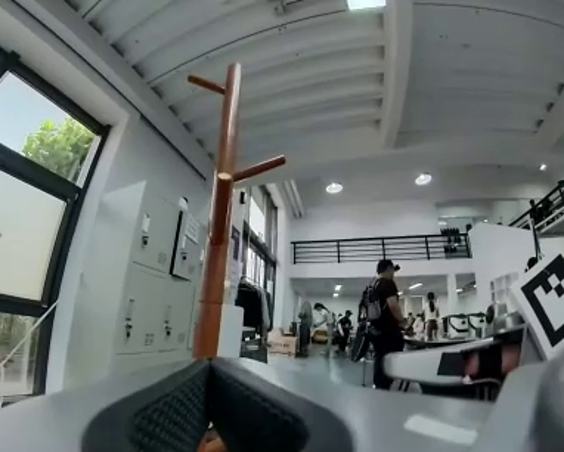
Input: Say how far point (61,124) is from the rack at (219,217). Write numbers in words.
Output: one hundred eighty-three centimetres
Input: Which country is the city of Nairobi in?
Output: Nairobi is in Kenya.
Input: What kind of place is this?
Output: A large indoor workspace
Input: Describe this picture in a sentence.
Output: A brown wooden stand with pegs rises in front of dark gripper fingers in a bright, high-ceilinged workspace, with white lockers on the left and people in the background.
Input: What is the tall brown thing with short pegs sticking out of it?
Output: It looks like a wooden coat stand.
